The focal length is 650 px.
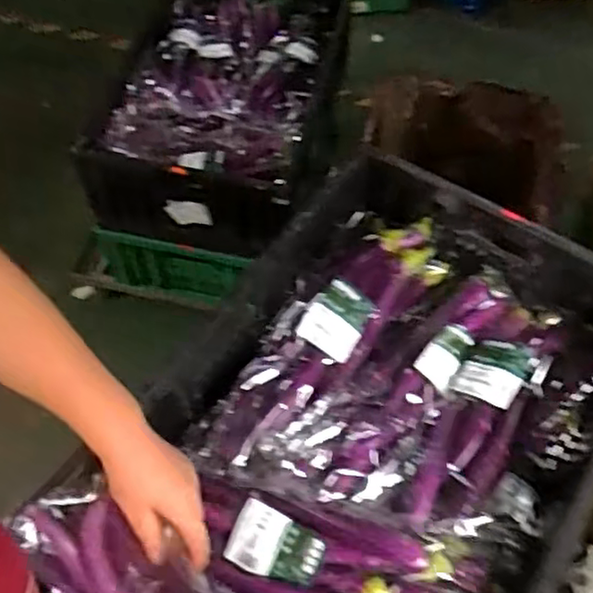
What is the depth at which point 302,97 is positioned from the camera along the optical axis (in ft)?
4.447

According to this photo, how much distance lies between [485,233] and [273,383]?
31.0 centimetres

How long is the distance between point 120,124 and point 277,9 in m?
0.457

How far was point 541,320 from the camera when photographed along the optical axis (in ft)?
2.490

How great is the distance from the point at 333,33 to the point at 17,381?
1.134 metres

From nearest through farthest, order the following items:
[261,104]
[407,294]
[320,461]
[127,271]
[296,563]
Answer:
[296,563]
[320,461]
[407,294]
[261,104]
[127,271]

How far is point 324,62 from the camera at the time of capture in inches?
54.43

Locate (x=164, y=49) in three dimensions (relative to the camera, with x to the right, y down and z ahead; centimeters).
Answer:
(-28.9, -54.1, 142.1)

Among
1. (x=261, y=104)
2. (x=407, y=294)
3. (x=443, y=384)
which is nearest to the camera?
(x=443, y=384)

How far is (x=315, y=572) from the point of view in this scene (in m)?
0.560

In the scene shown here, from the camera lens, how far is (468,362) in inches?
27.58

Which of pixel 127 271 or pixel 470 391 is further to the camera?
pixel 127 271

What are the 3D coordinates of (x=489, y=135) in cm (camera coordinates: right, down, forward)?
(49.0, -40.8, 164.0)

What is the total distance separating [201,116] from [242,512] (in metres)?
0.918

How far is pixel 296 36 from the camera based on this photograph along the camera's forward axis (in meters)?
1.476

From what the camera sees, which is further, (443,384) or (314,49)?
(314,49)

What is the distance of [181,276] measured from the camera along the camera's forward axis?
146.0 centimetres

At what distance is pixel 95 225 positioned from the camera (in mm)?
1382

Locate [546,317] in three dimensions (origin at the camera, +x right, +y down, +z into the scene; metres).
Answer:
(0.294, 0.025, 0.762)

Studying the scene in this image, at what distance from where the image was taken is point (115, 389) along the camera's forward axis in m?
0.523

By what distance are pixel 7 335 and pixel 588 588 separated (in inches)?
17.95

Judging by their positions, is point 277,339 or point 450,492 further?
point 277,339

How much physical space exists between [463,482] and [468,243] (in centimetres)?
30.5
